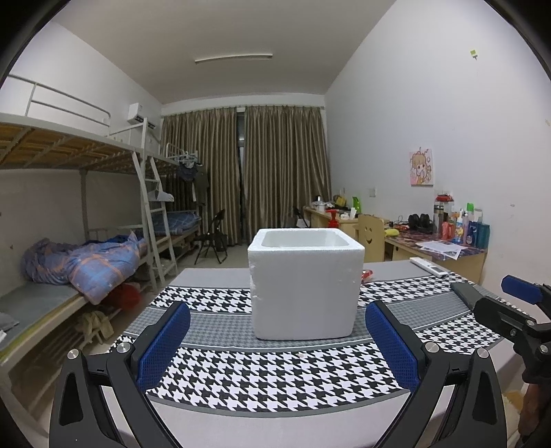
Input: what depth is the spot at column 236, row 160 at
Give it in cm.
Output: 372.5 cm.
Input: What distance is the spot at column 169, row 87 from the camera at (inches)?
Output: 108.8 in.
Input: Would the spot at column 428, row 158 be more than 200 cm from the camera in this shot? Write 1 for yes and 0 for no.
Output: 0
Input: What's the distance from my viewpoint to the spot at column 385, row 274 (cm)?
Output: 59.1 cm.
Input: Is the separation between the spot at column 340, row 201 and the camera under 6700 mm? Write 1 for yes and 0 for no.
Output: 1
